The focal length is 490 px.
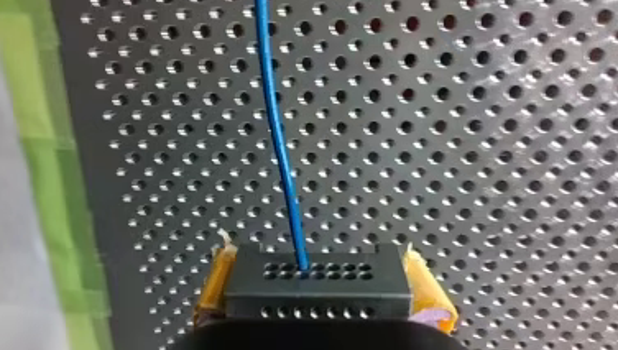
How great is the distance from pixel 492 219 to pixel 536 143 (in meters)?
0.056

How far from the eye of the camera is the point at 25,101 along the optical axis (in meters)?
0.330

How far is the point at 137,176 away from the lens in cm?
34.3

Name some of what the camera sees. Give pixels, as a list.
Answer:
- black perforated connector (318, 285)

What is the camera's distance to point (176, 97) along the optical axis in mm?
317

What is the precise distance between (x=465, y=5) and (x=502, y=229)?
14.4cm

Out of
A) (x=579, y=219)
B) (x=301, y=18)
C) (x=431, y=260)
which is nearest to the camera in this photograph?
(x=301, y=18)

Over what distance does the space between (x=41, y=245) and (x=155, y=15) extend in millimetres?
205

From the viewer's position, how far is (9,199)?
36.8 centimetres

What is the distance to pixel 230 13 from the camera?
0.290 metres

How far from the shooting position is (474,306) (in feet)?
1.162

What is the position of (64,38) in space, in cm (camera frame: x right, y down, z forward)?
(-14.9, -8.3, 30.9)

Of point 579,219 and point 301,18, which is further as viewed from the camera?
point 579,219

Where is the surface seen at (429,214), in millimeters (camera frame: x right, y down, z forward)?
(81, 27, 331)

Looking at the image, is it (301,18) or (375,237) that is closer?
(301,18)

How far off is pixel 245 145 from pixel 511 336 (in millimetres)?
240

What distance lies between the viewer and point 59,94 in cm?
32.5

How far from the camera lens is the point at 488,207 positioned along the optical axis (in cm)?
32.0
